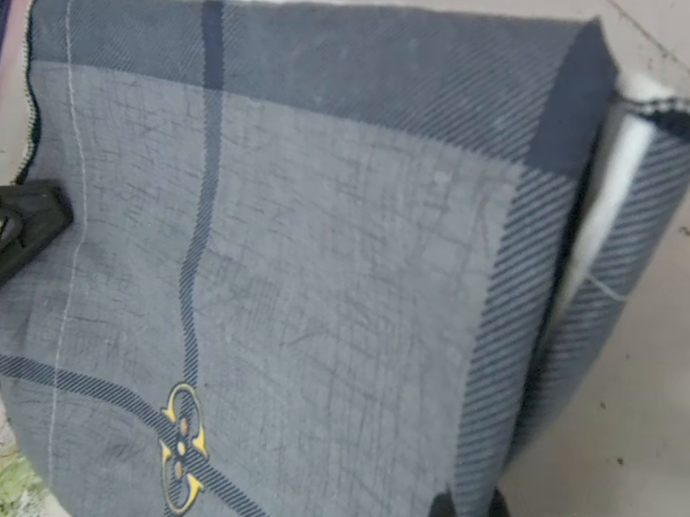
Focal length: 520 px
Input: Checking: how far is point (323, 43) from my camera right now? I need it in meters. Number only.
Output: 0.134
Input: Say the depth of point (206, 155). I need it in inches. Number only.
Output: 6.8
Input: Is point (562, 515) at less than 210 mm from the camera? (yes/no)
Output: Yes.
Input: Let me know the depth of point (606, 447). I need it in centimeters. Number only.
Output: 11.4
